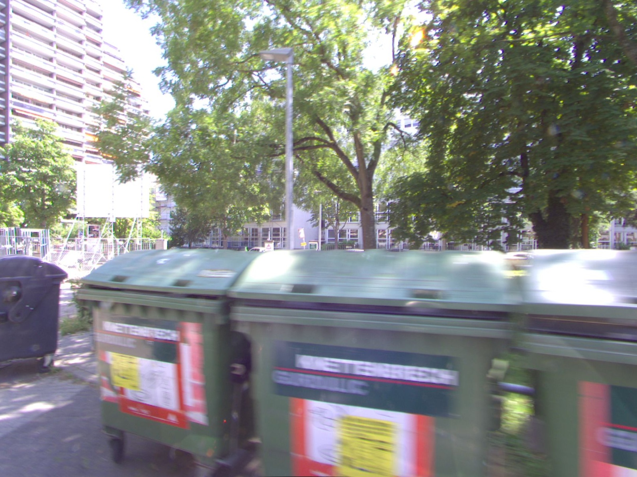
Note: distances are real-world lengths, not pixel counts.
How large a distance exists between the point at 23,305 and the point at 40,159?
108 feet

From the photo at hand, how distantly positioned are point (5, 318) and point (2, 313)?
0.08 meters

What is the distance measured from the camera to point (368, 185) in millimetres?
12969

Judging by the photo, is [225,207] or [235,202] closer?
[225,207]

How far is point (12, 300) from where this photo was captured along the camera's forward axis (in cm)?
439

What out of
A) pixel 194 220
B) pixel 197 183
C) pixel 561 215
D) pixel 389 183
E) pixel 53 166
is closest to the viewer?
pixel 197 183

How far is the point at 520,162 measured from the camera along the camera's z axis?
19.0 metres

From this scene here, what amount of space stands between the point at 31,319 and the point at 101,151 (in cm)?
645

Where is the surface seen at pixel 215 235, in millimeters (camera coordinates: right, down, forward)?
(-16329, -495, 61272)

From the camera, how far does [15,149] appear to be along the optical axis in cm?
2982

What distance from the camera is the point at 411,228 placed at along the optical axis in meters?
17.0

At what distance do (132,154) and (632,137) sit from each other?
560 inches

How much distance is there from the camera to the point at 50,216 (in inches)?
1215

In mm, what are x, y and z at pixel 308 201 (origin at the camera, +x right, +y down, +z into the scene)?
(-544, -1976, 21760)

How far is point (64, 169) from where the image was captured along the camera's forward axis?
3100 centimetres

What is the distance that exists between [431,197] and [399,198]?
3827 millimetres

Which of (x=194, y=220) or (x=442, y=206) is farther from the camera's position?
(x=194, y=220)

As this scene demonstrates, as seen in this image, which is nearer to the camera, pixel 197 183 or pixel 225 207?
pixel 197 183

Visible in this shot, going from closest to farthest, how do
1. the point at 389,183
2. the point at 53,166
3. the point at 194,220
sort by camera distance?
the point at 389,183, the point at 53,166, the point at 194,220

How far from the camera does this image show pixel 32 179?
28.6 meters

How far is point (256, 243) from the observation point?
184 feet

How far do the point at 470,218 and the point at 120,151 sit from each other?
11.9 meters

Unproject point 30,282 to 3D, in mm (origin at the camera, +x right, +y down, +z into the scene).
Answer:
(-3388, 502, 4464)
